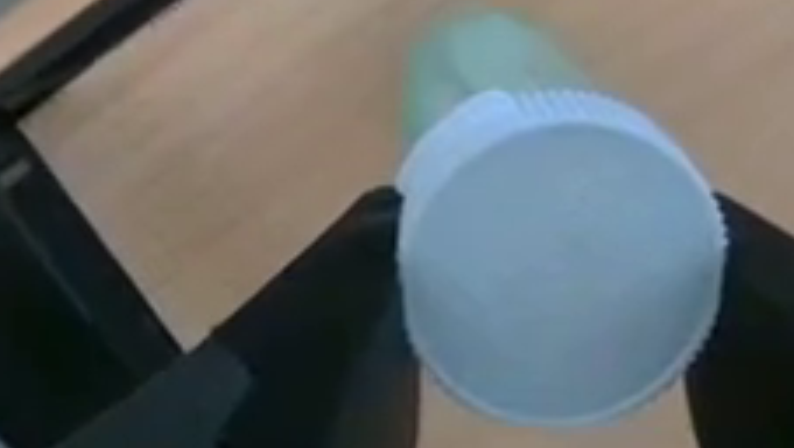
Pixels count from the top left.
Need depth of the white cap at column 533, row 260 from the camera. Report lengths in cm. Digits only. 8
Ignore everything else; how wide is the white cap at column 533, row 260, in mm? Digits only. 25
